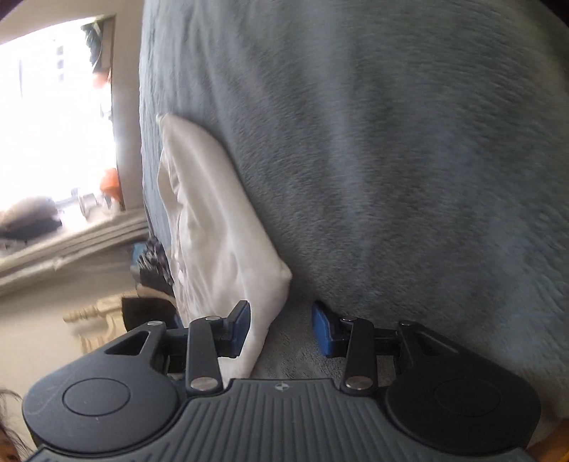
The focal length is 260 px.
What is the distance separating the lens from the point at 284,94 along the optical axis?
0.113 meters

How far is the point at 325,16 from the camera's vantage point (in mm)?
76

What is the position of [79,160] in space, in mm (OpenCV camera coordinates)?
(-1896, -731, 1827)

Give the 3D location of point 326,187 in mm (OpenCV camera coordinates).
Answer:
(19, -23, 114)

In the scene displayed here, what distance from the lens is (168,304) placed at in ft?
2.672

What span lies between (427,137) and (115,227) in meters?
2.005

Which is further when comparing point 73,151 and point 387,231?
point 73,151

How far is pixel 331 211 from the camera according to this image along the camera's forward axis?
11.6 cm

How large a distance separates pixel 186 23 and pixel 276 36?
0.156 m

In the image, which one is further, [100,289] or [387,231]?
[100,289]

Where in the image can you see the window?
[53, 124]

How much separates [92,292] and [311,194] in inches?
79.35

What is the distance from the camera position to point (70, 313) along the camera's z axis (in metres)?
1.317

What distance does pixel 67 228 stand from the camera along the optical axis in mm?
1660

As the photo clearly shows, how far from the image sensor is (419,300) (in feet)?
0.291

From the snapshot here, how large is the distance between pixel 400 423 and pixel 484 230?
58 mm

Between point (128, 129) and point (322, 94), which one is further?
point (128, 129)

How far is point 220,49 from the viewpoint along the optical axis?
138 mm
